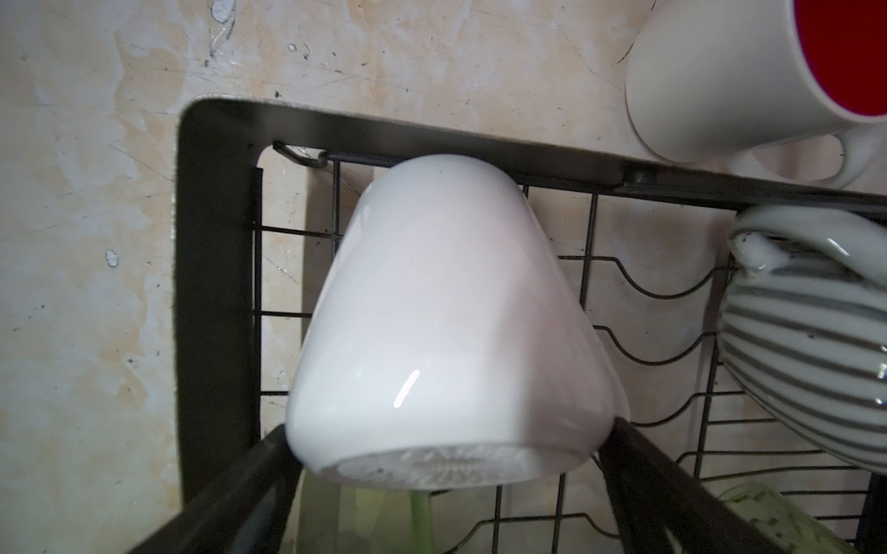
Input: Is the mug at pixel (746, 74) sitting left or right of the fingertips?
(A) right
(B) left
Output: (A) right
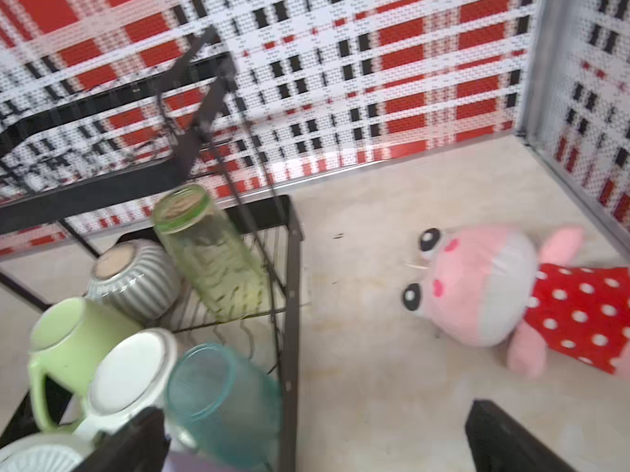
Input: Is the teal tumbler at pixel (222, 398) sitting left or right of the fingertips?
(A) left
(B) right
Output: (A) left
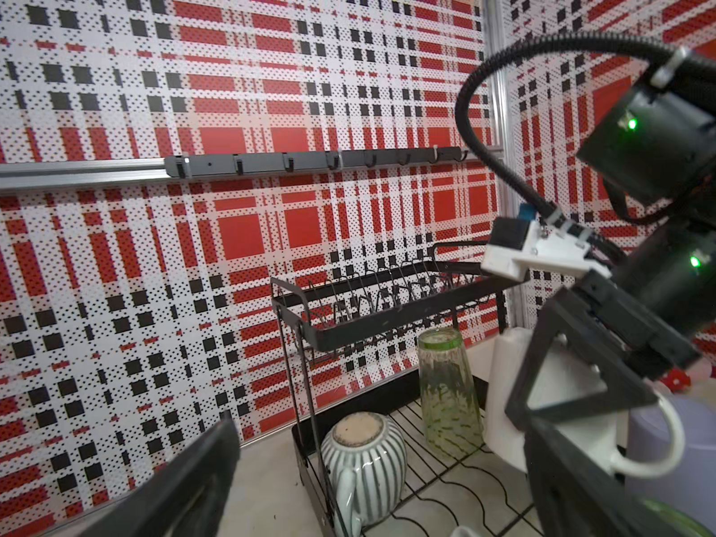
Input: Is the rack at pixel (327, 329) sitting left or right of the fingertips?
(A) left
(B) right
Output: (A) left
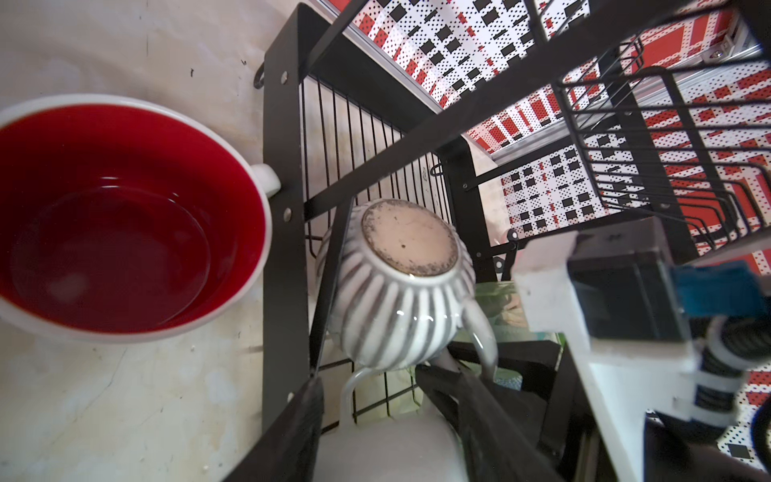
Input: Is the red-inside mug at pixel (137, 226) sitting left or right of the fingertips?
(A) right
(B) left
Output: (B) left
